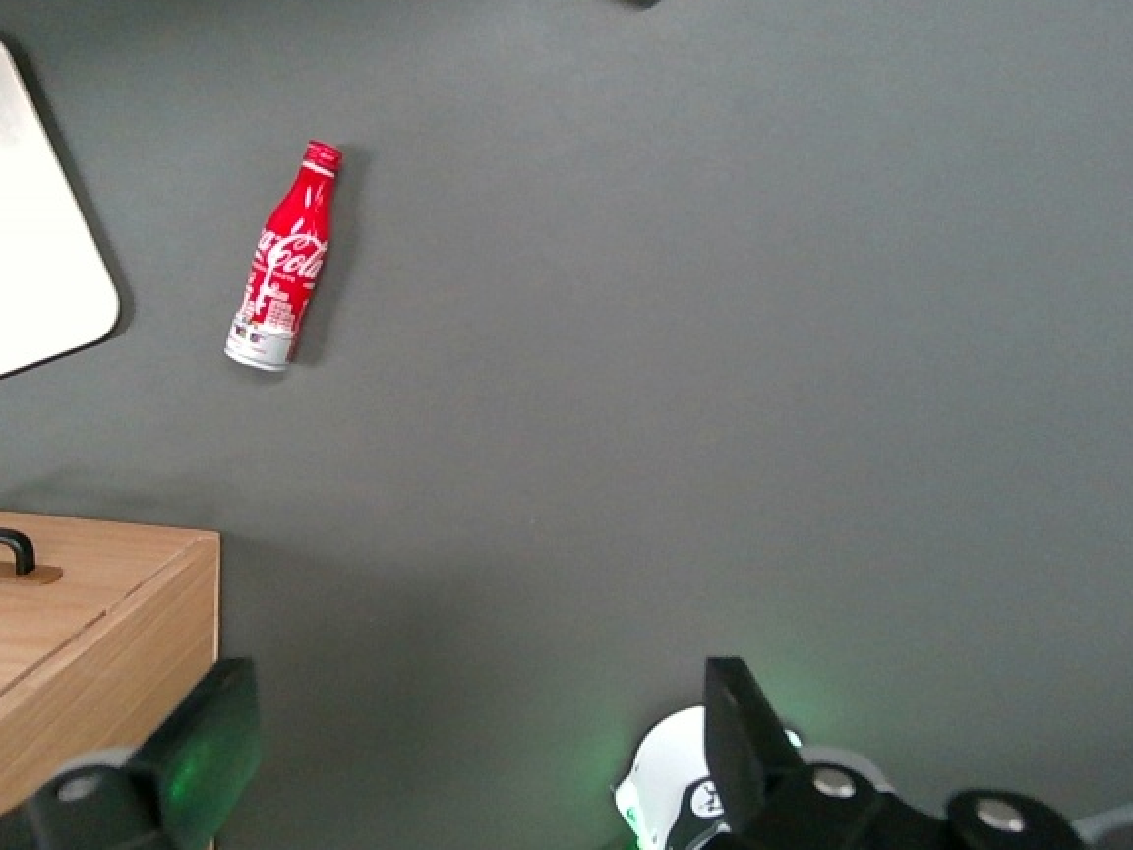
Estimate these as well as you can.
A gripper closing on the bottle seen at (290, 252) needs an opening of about 5 cm.
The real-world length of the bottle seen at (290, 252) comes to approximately 19 cm.
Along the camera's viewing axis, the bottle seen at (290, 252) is 60 cm out.
